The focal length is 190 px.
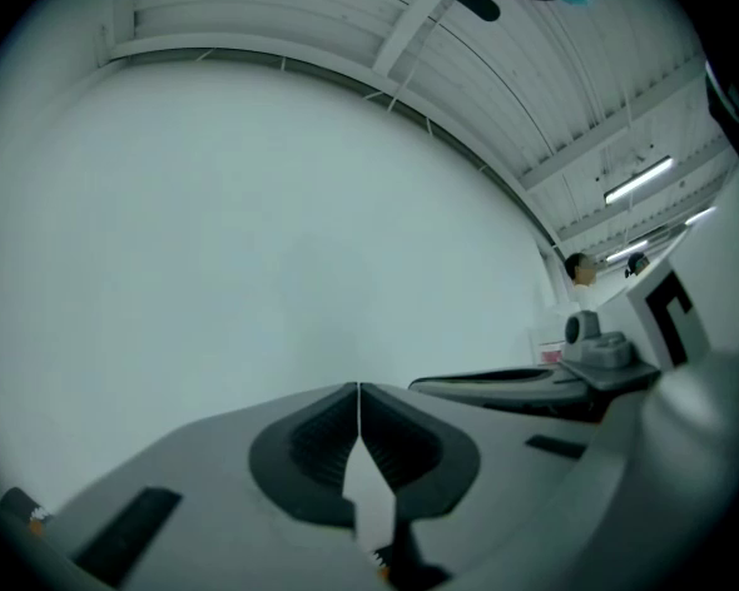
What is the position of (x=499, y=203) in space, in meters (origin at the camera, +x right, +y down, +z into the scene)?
(1.167, -0.819, 1.409)

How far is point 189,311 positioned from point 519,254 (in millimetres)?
1727

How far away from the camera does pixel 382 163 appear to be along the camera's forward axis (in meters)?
0.694

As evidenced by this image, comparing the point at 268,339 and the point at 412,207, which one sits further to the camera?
the point at 412,207

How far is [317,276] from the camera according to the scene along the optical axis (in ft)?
1.301

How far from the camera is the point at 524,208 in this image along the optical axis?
2.047 meters

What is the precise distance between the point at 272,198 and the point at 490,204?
1.505 metres

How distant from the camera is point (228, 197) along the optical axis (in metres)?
0.348

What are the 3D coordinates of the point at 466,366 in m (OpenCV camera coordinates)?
(0.300, 0.219, 0.531)

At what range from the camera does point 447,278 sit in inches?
24.61

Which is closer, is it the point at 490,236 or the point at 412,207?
the point at 412,207

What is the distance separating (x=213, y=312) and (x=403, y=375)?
0.411m

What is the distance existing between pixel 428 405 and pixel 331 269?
1.236ft

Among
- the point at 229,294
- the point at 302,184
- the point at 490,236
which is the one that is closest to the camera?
the point at 229,294

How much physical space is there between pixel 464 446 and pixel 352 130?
1.040m

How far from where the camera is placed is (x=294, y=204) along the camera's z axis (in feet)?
1.403

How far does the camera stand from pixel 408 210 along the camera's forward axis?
65.0 centimetres

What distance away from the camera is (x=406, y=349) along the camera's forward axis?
44.5cm

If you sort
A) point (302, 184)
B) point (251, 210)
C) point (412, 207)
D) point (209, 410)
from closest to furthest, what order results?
point (209, 410) < point (251, 210) < point (302, 184) < point (412, 207)

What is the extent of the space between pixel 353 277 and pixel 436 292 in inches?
11.00

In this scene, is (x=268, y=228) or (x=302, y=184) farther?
(x=302, y=184)

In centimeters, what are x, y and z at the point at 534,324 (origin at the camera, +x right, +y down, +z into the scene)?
(100.0, 18.2, 94.0)

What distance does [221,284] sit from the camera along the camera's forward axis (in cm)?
29.5
